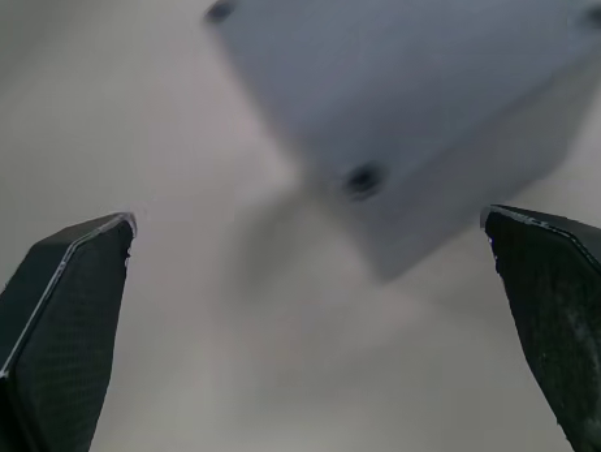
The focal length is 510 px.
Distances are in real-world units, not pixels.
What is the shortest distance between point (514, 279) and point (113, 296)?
72 millimetres

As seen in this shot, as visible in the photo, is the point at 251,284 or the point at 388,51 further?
the point at 251,284

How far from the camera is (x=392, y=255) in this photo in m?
0.128

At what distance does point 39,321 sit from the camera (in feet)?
0.204

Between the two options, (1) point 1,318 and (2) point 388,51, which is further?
(2) point 388,51

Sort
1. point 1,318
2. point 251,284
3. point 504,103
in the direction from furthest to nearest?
point 251,284
point 504,103
point 1,318

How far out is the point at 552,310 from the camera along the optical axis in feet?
0.268

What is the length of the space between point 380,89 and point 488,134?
2.4 cm

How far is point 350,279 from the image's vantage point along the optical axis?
15.4 cm

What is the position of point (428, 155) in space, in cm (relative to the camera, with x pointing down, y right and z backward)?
(-1.4, 2.5, -10.1)

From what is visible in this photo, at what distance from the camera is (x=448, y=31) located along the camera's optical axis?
0.368 ft

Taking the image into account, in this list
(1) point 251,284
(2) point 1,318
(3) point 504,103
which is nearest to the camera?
(2) point 1,318

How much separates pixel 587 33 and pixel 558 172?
0.053 meters

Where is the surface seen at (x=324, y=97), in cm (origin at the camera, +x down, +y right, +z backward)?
(-2.8, 0.5, -11.0)

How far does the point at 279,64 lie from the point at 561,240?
0.069 meters

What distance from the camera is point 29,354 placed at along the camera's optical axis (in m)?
0.060

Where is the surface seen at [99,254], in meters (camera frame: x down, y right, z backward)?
(0.005, -0.033, -0.083)

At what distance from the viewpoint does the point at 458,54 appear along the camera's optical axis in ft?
0.358

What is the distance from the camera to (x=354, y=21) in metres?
0.117

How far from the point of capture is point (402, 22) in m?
0.115

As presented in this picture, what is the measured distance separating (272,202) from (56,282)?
10.7 cm

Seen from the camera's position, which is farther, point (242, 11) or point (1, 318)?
point (242, 11)

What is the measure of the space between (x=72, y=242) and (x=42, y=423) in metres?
0.025
